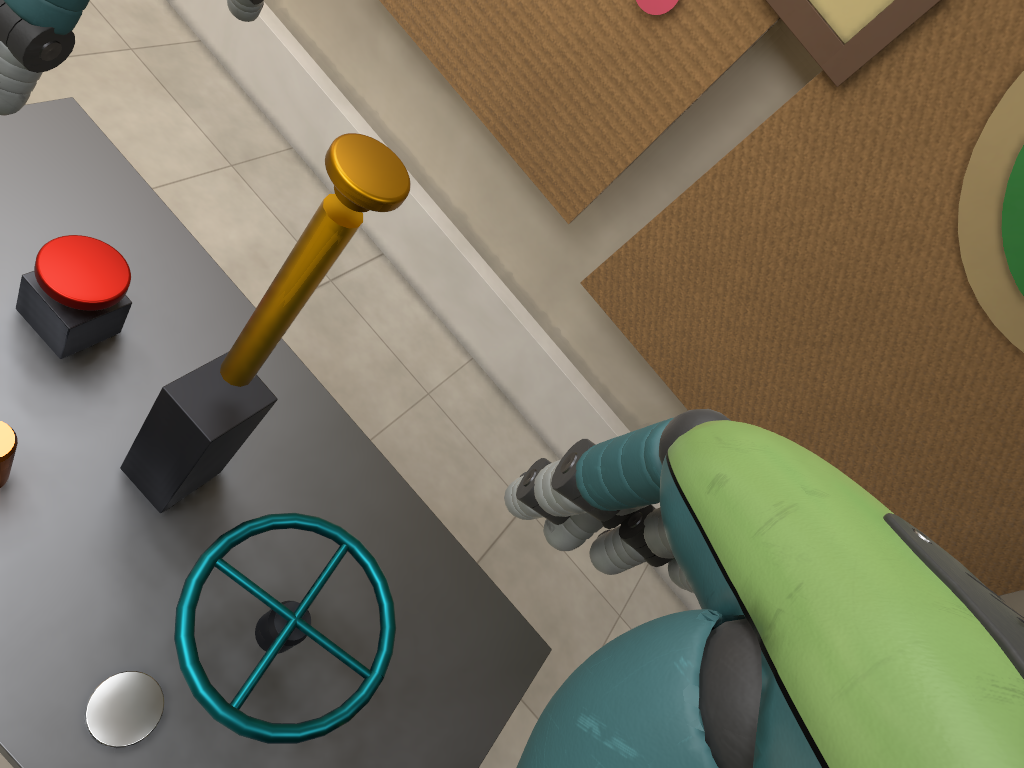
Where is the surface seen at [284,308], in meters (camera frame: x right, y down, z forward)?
(-0.211, -0.070, 0.657)

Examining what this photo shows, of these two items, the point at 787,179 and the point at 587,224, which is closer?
the point at 787,179

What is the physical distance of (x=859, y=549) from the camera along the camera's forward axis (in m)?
0.092

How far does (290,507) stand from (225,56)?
2.123m

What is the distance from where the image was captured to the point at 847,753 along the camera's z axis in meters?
0.071

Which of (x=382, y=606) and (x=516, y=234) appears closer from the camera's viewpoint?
(x=382, y=606)

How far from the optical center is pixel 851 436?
1938 mm

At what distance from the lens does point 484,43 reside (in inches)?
76.62

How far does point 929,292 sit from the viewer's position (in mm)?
1676

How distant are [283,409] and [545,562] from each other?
1432mm

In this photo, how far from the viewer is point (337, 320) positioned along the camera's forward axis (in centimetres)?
230.8

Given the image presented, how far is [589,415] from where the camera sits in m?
2.443

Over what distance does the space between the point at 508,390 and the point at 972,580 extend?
2.484 meters

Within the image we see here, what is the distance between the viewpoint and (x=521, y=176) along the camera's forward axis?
2284mm

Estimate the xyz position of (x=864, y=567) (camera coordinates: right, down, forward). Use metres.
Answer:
(0.044, 0.023, 0.089)

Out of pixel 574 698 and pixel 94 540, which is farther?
pixel 94 540

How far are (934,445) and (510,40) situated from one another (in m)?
1.546

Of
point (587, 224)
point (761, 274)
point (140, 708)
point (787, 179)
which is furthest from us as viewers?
point (587, 224)

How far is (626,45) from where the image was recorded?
1762 millimetres

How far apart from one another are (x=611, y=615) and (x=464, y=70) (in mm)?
1784

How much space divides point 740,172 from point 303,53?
154.7 centimetres

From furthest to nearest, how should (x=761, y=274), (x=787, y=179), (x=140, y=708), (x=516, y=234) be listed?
1. (x=516, y=234)
2. (x=761, y=274)
3. (x=787, y=179)
4. (x=140, y=708)

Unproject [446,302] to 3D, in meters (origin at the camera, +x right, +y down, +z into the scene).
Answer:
(-0.234, -0.292, 2.533)
